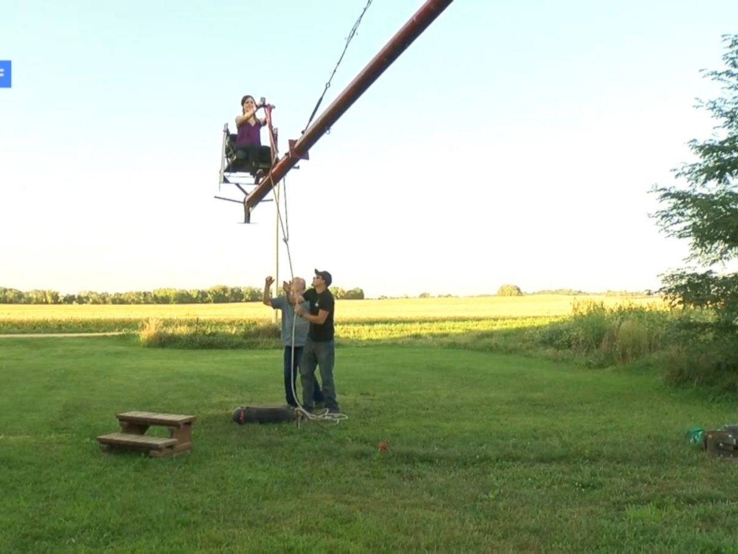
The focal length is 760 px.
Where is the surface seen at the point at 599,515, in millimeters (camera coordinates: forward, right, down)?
(5504, 1662, 1718)

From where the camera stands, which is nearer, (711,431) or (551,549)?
(551,549)

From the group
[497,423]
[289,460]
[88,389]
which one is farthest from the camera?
[88,389]

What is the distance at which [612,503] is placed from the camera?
5845mm

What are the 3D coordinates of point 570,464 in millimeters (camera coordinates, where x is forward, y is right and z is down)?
(7202, 1899, 1768)

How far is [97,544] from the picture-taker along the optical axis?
483 cm

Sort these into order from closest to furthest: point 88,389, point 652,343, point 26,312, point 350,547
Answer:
point 350,547, point 88,389, point 652,343, point 26,312

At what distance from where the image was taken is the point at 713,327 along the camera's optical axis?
1354cm

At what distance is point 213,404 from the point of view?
11.8 m

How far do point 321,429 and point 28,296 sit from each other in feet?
240

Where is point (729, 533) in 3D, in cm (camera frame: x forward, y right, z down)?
(510, 239, 170)

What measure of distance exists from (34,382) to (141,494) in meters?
10.2

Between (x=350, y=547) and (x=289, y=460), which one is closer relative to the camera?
(x=350, y=547)

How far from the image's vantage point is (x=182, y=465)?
712cm

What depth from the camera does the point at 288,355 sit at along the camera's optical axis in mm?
10699

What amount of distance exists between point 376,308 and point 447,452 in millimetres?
57070

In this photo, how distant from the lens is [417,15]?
251 inches

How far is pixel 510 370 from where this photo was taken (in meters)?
17.9

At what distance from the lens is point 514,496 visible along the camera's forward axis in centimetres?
603

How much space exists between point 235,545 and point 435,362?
15914 mm

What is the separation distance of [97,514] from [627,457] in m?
4.92

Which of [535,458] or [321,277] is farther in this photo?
[321,277]

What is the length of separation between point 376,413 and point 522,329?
22840mm
